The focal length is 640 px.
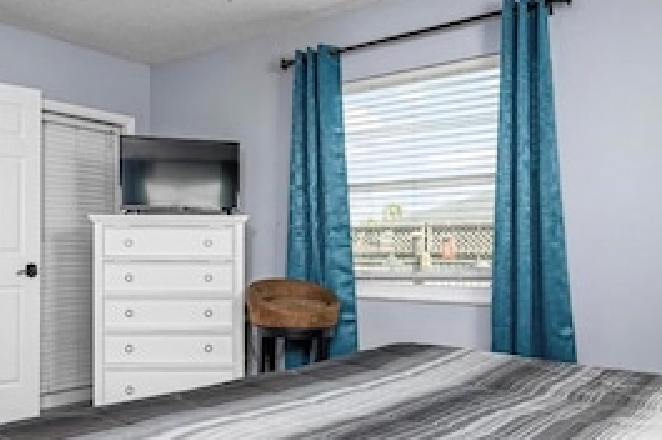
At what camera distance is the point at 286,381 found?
1699 millimetres

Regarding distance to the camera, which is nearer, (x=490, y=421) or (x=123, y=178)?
(x=490, y=421)

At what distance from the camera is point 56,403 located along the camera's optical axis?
421 cm

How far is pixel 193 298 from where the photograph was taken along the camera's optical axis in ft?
12.2

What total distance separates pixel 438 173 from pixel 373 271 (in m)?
0.67

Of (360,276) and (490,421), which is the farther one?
(360,276)

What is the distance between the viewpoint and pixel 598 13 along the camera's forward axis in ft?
10.9

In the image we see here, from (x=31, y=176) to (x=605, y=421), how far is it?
3.57 meters

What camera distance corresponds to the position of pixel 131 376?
11.8ft

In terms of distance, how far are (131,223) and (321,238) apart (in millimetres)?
1152

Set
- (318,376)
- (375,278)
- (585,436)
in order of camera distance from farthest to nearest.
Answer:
(375,278) > (318,376) > (585,436)

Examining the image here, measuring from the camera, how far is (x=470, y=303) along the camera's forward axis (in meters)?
3.54

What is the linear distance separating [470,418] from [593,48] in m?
2.43

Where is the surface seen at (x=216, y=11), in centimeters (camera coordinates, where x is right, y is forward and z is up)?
(-73, 388, 126)

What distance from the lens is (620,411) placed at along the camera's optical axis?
1.58 metres

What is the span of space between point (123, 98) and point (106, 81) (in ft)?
0.64

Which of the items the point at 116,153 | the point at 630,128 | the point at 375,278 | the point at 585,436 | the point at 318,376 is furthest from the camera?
the point at 116,153

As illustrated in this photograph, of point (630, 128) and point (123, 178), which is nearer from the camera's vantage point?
point (630, 128)

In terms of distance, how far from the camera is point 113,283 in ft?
12.0

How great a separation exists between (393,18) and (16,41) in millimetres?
2403

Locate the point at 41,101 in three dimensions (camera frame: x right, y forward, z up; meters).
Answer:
(-1.95, 4.04, 0.79)

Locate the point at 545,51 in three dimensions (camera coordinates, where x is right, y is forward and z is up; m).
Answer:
(0.99, 3.33, 0.80)

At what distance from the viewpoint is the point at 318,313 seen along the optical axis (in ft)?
11.8
